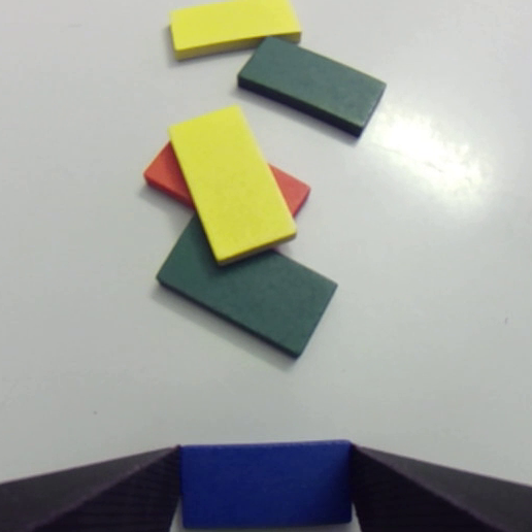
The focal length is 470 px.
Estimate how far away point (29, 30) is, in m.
0.136
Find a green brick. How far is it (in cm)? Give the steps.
Pixel: (262, 293)
Edges: (175, 243), (318, 321)
Size in pixels = sqrt((318 - 175)**2 + (321 - 243)**2) = 163 px
True size ~ 4.1 cm
Distance from the camera = focal length * true size / size in pixels = 470 * 4.1 / 163 = 11.8 cm
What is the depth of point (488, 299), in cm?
12.2
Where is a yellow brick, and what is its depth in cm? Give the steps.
Pixel: (238, 200)
Edges: (192, 197), (268, 167)
Size in pixels = sqrt((268 - 192)**2 + (197 - 167)**2) = 82 px
True size ~ 2.1 cm
Distance from the camera = focal length * true size / size in pixels = 470 * 2.1 / 82 = 12.0 cm
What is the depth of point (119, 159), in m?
0.127
